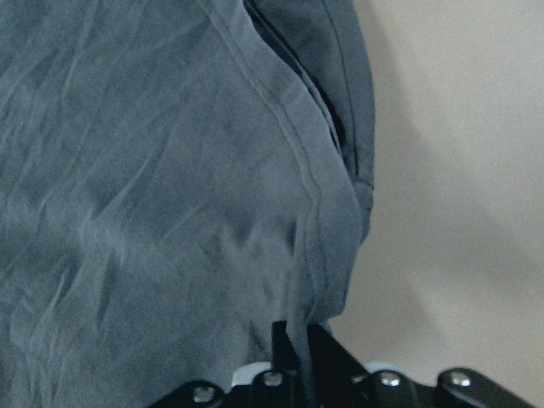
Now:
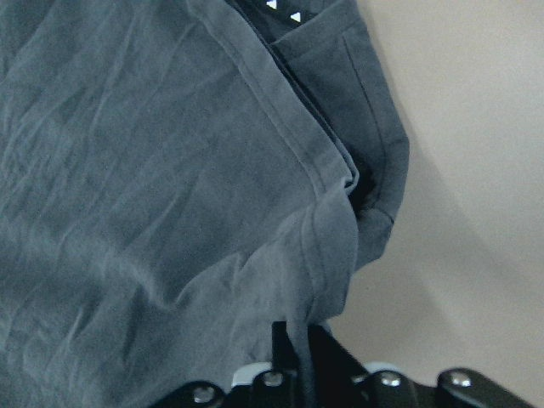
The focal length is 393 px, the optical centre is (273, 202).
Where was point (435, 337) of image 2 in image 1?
[421, 278]
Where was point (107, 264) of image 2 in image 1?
[87, 228]
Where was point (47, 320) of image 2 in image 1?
[30, 288]
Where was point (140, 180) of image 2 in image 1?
[116, 141]
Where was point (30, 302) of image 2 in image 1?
[11, 272]
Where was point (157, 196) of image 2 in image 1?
[134, 156]
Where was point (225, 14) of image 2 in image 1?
out of view
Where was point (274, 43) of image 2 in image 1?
out of view
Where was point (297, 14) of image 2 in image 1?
out of view
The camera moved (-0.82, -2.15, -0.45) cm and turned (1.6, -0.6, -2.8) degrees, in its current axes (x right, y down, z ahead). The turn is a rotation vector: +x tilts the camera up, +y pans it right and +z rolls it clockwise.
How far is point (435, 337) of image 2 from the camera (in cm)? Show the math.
In image 1: (421, 278)
Lens distortion: small
With the camera's turn undone = (421, 278) rotated by (-1.6, 0.6, 2.8) degrees = (422, 297)
Parallax in y = 297 - 337 = -40 px
Pixels from centre = 297 - 202 = 95 px
Depth = (focal length * move down - pixels from centre * move ahead) / parallax = (393 * (-2.15) - 95 * (-0.45)) / (-40) = (-844.95 - (-42.75)) / (-40) = -802.2 / (-40) = 20.1 cm
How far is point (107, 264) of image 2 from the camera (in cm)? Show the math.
In image 1: (87, 228)
Lens distortion: small
With the camera's turn undone = (87, 228) rotated by (-1.6, 0.6, 2.8) degrees = (90, 230)
Parallax in y = 230 - 264 = -34 px
Pixels from centre = 230 - 202 = 28 px
Depth = (focal length * move down - pixels from centre * move ahead) / parallax = (393 * (-2.15) - 28 * (-0.45)) / (-34) = (-844.95 - (-12.6)) / (-34) = -832.35 / (-34) = 24.5 cm
